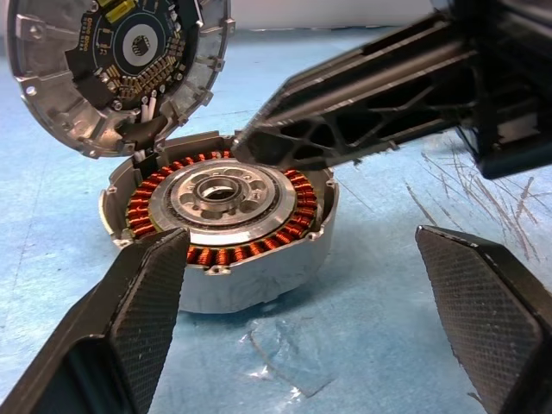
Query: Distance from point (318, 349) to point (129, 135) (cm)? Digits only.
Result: 11.9
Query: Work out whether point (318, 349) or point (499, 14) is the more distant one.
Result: point (318, 349)
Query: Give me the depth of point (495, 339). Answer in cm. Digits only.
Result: 6.8
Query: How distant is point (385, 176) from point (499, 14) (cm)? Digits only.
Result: 15.1
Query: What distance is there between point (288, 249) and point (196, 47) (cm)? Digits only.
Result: 10.0
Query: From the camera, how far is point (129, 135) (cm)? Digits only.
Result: 14.8
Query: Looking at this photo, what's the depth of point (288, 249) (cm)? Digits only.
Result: 12.3
